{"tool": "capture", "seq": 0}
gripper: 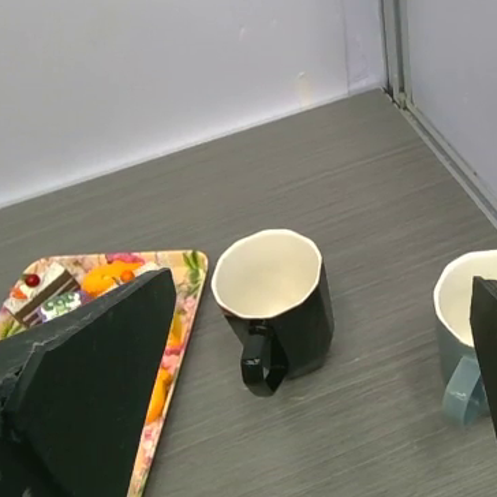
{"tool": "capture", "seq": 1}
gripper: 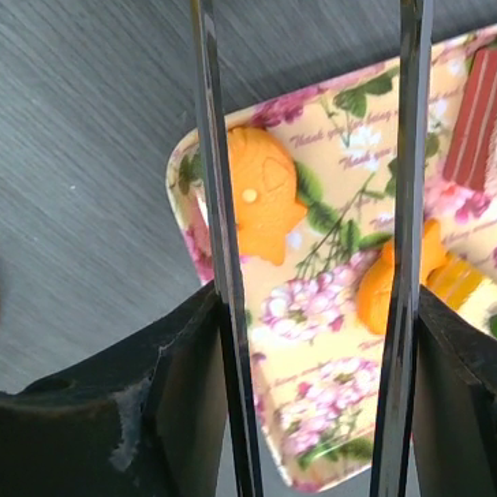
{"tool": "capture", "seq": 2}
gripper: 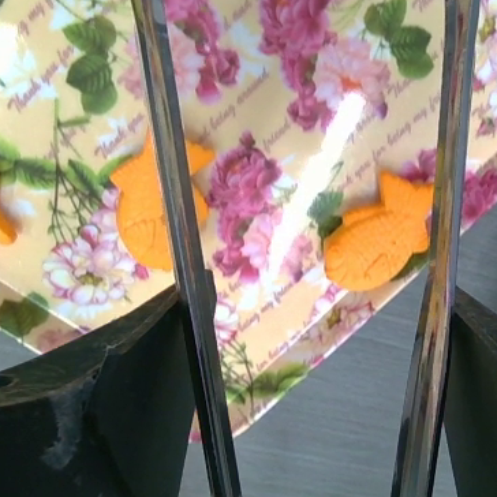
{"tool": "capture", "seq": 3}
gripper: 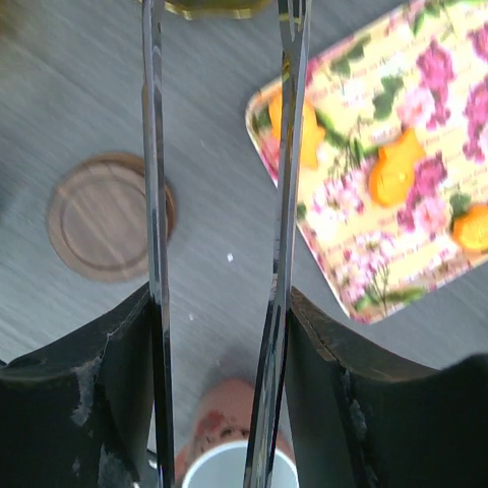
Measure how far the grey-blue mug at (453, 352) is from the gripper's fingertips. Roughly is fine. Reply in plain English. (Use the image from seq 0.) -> About 224 mm from the grey-blue mug at (453, 352).
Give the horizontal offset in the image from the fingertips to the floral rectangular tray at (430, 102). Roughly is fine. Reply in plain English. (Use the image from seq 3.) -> 164 mm to the right, roughly.
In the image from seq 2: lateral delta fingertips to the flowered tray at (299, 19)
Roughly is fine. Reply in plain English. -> Approximately 9 mm to the left.
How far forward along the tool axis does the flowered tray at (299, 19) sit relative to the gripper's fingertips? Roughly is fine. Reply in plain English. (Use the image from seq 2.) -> 114 mm or so.
